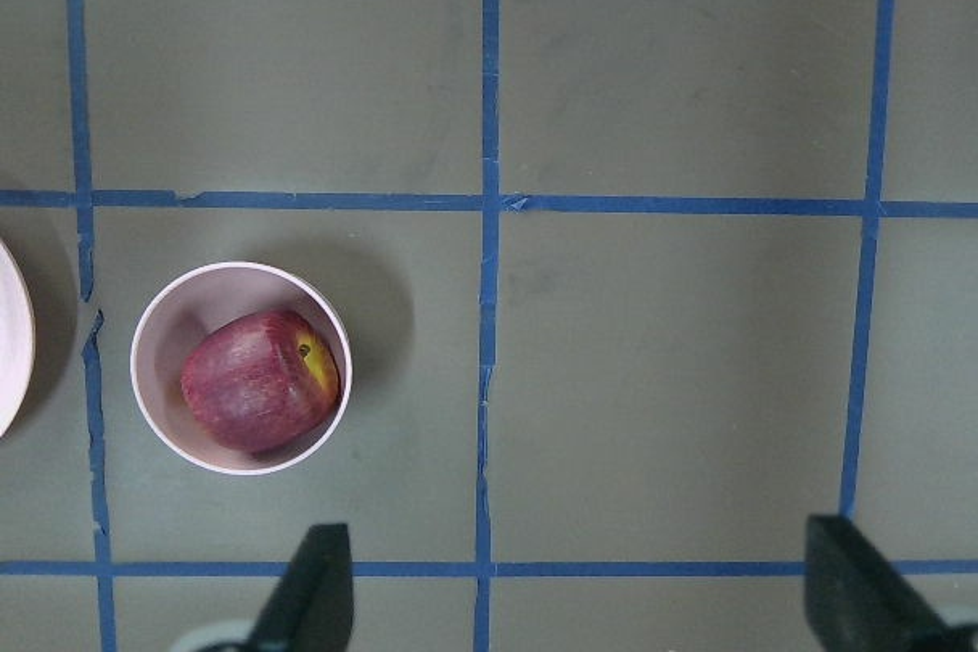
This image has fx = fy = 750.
(1) Fingertips: closer than 690 millimetres to the bowl seen at (216, 293)?
Solution: Yep
(2) fingertips—the apple seen at (259, 382) distance?
Solution: 272 millimetres
